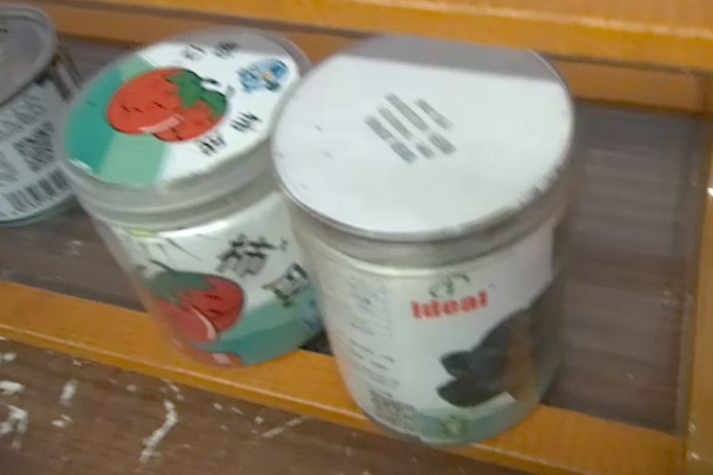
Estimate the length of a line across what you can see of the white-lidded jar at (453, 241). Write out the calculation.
Actual size ≈ 7.0 cm
Edge pixels: (298, 233), (561, 248)
Size in pixels = √((561 − 298)² + (248 − 233)²) = 263 px
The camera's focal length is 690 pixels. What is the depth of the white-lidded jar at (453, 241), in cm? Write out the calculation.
Depth = focal length × actual size / size in pixels = 690 × 7.0 / 263 = 18.4 cm
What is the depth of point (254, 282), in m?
0.23
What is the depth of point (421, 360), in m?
0.20
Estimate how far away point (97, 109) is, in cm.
22.5
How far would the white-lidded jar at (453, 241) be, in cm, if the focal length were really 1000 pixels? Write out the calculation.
Depth = focal length × actual size / size in pixels = 1000 × 7.0 / 263 = 26.6 cm
